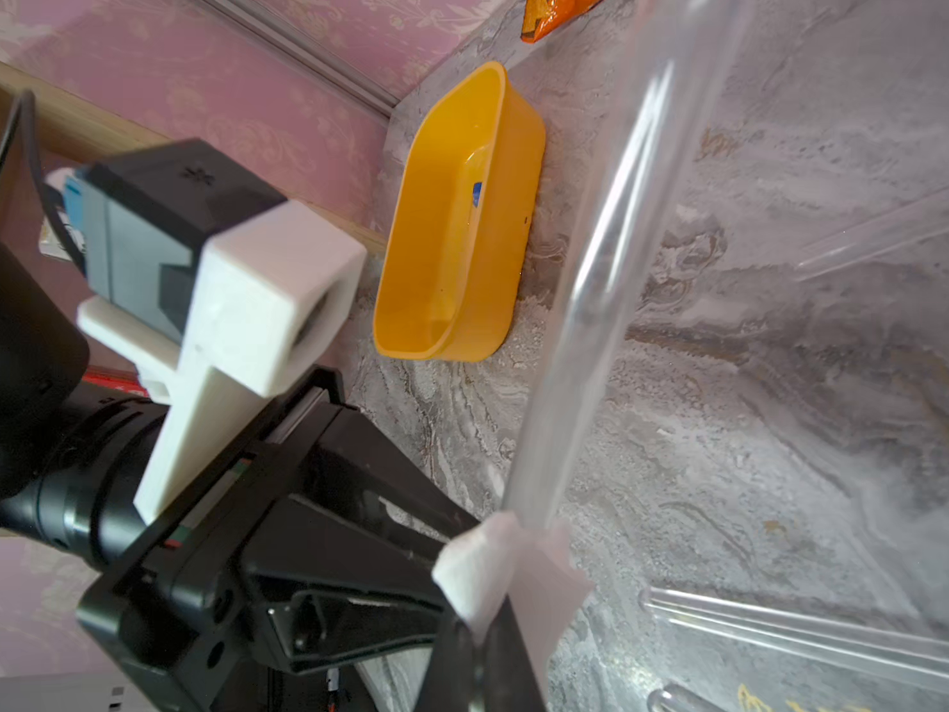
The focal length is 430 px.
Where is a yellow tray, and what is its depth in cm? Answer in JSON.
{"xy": [465, 295], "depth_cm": 32.4}
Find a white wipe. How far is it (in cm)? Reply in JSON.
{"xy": [499, 560], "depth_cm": 8.4}
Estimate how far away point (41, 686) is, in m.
0.33
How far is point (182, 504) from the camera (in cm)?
12.2
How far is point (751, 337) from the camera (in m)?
0.22
